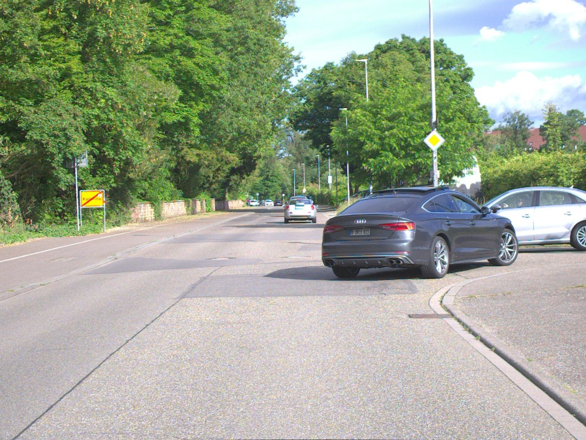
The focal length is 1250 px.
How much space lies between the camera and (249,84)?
258 ft

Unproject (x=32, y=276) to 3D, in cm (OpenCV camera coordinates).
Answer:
(-527, 113, 2539)

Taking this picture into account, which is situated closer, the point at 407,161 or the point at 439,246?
the point at 439,246

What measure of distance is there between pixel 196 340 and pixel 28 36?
35949 millimetres

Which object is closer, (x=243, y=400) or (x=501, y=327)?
(x=243, y=400)

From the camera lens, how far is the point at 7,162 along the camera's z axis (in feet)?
164

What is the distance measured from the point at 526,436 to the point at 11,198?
40.0 metres

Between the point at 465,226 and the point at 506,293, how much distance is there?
3264mm

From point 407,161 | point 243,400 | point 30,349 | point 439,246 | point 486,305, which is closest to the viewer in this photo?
point 243,400

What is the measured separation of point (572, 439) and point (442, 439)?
786 millimetres

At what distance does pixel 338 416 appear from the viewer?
8470 millimetres

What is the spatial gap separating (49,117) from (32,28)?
385cm

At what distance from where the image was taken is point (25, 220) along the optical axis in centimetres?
4610

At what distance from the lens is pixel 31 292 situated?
2168 cm

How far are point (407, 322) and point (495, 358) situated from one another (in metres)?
3.13

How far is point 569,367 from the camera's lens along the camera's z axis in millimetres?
10460

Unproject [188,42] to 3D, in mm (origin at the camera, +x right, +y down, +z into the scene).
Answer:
(-5749, -9718, 69382)

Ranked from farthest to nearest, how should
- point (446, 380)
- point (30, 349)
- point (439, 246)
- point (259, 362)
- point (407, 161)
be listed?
point (407, 161) → point (439, 246) → point (30, 349) → point (259, 362) → point (446, 380)

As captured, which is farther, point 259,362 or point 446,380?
point 259,362

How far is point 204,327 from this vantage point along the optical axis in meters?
14.0

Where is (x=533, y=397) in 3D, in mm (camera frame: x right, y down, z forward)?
(1775, 1297, 9251)

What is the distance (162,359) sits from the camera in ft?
37.5

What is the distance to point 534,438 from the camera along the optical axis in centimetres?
775
